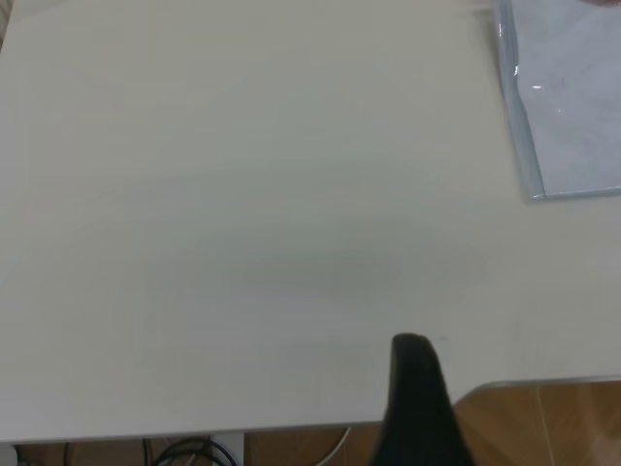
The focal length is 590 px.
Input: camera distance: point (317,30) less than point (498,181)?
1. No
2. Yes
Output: 1.
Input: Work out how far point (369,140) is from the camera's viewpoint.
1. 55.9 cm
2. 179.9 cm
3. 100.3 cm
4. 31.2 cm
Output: 1.
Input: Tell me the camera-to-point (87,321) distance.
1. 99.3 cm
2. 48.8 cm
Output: 2.
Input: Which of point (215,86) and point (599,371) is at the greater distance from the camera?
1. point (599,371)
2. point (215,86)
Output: 2.
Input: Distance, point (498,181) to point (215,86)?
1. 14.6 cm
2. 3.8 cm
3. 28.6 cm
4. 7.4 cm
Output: 3.
